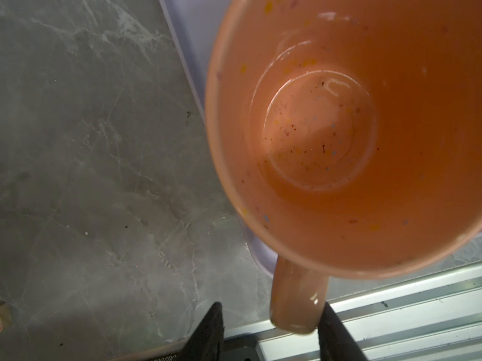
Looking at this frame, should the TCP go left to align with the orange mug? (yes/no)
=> no
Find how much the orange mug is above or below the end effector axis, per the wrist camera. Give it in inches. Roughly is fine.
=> up 2 in
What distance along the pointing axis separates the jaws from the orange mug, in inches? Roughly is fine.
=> 3 in
